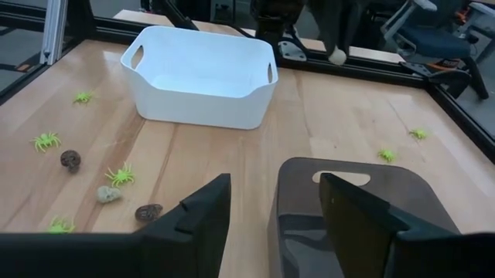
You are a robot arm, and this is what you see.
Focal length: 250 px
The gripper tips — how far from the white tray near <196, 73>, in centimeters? 35.9 cm.
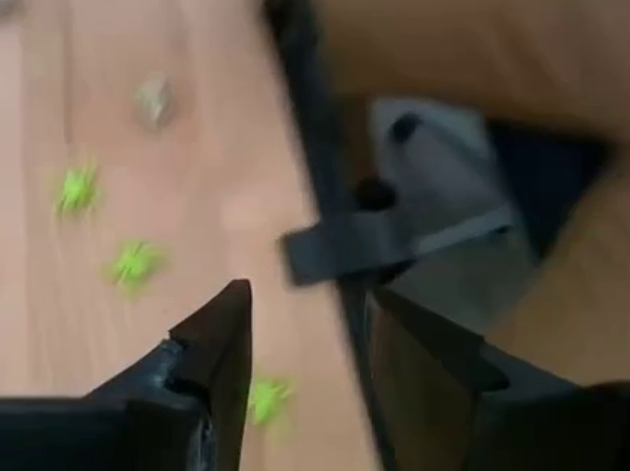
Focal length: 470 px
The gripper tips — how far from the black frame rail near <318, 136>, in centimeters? 15.1 cm.
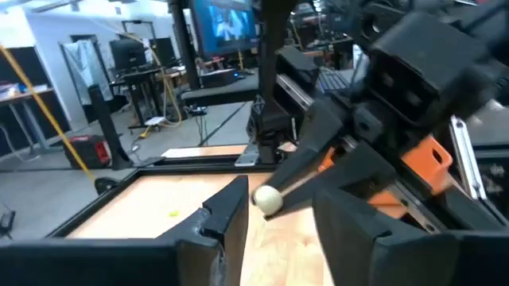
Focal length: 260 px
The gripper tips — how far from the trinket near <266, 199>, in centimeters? 4.8 cm.
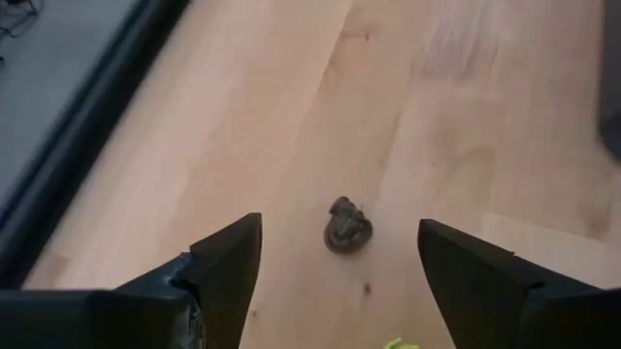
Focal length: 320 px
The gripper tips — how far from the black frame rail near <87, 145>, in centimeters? 16.4 cm.
